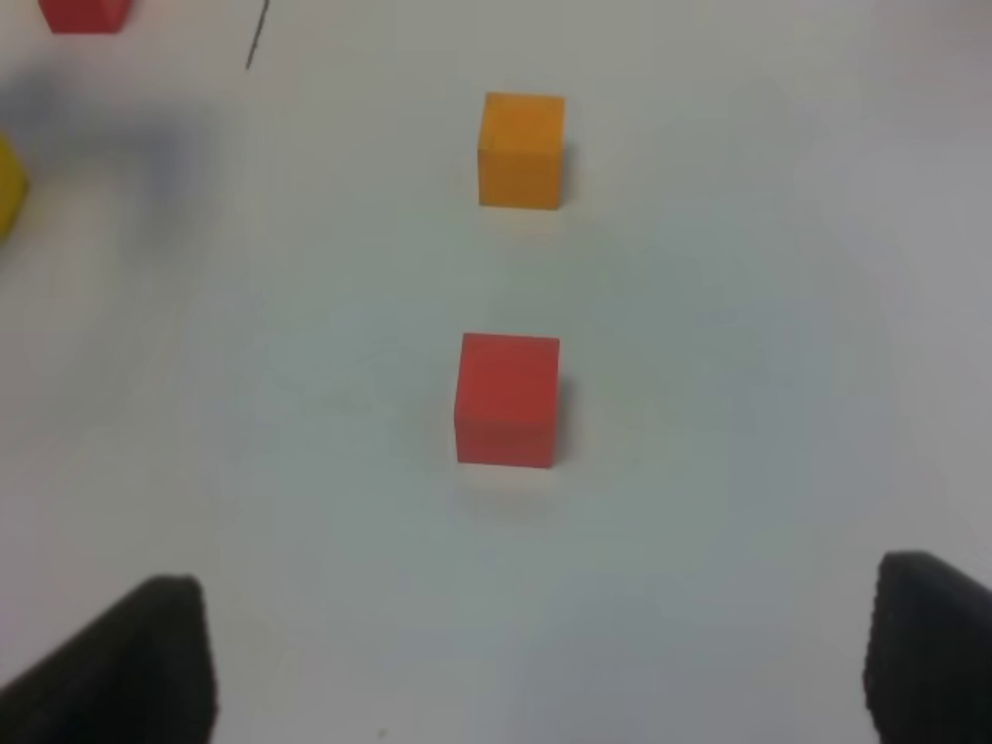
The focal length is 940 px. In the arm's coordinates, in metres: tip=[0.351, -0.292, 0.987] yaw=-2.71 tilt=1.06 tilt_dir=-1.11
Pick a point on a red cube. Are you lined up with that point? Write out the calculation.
Red cube: at (509, 399)
Going straight down, the gripper lands: below the image
Error right in the image ≈ 0.000 m
Error up in the image ≈ 0.167 m
Image right, in the arm's axes = (cos(yaw), sin(yaw)) = (cos(-2.71), sin(-2.71)) = (-0.908, -0.418)
Image up, in the arm's axes = (-sin(yaw), cos(yaw)) = (0.418, -0.908)
Move = error right * image right + error up * image up = 0.000 * (-0.908, -0.418) + 0.167 * (0.418, -0.908) = (0.070, -0.152) m
Goal = tip + move = (0.351, -0.292) + (0.070, -0.152) = (0.421, -0.444) m
Distance to move = sqrt(0.070^2 + (-0.152)^2) = 0.167 m
Lined up (within 0.02 m)? 0.167 >= 0.02, so no
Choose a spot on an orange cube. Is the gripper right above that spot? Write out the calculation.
Orange cube: at (521, 149)
Going straight down, the gripper lands: below the image
Error right in the image ≈ 0.009 m
Error up in the image ≈ 0.309 m
Image right, in the arm's axes = (cos(yaw), sin(yaw)) = (cos(-2.71), sin(-2.71)) = (-0.908, -0.418)
Image up, in the arm's axes = (-sin(yaw), cos(yaw)) = (0.418, -0.908)
Move = error right * image right + error up * image up = 0.009 * (-0.908, -0.418) + 0.309 * (0.418, -0.908) = (0.121, -0.284) m
Goal = tip + move = (0.351, -0.292) + (0.121, -0.284) = (0.472, -0.576) m
Distance to move = sqrt(0.121^2 + (-0.284)^2) = 0.309 m
Lined up (within 0.02 m)? 0.309 >= 0.02, so no
